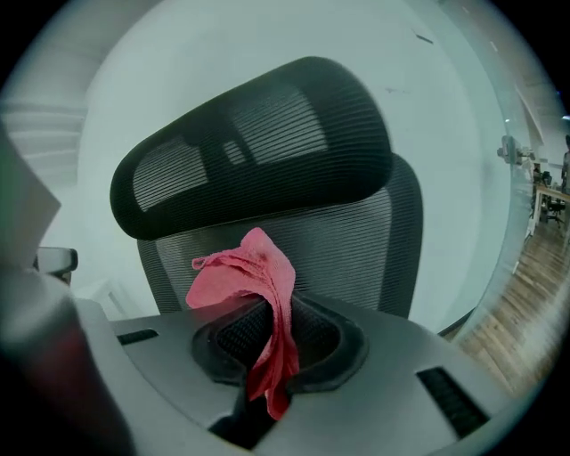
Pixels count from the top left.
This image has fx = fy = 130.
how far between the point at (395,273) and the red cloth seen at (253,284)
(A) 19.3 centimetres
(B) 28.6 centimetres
(A) 19.3 centimetres
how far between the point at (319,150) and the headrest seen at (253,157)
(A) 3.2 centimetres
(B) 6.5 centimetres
(B) 6.5 centimetres
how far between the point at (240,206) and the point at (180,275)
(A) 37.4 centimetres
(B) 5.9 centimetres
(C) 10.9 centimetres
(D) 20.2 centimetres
(D) 20.2 centimetres
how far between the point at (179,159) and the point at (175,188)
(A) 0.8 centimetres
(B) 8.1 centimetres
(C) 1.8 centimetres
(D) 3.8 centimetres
(D) 3.8 centimetres
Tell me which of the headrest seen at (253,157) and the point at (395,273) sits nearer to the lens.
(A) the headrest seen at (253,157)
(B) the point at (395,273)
(A) the headrest seen at (253,157)
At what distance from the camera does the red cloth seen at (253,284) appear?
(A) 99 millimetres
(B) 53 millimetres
(A) 99 millimetres
